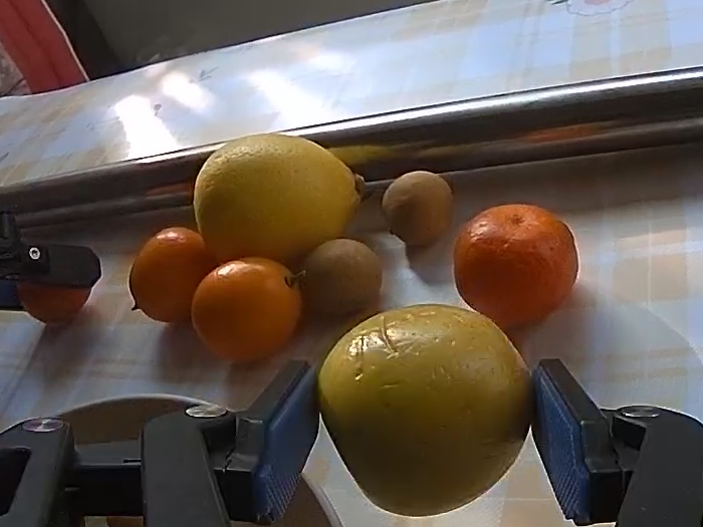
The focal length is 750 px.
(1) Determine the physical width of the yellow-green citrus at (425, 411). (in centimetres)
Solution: 3.7 cm
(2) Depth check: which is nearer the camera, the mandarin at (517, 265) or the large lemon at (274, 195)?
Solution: the mandarin
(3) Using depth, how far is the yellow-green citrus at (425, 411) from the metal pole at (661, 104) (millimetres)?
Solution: 180 mm
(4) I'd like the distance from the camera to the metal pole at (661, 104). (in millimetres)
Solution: 264 mm
